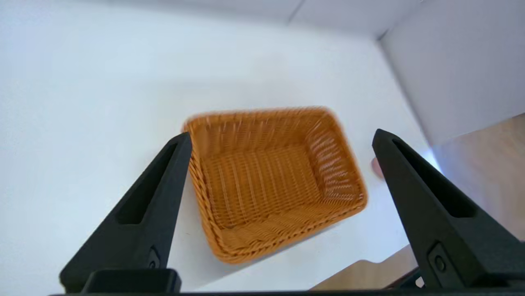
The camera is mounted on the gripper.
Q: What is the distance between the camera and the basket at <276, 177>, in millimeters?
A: That's 472 mm.
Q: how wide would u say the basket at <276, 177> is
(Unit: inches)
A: About 7.6 in.
